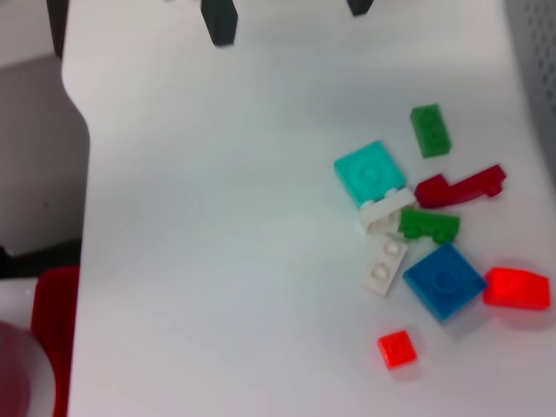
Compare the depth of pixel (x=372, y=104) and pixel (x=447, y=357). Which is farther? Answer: pixel (x=372, y=104)
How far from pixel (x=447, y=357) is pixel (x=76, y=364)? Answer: 20.1 cm
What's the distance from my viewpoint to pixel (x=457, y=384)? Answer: 27.3 cm
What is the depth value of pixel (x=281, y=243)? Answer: 31.1 cm
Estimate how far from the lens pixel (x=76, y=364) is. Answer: 29.2 cm
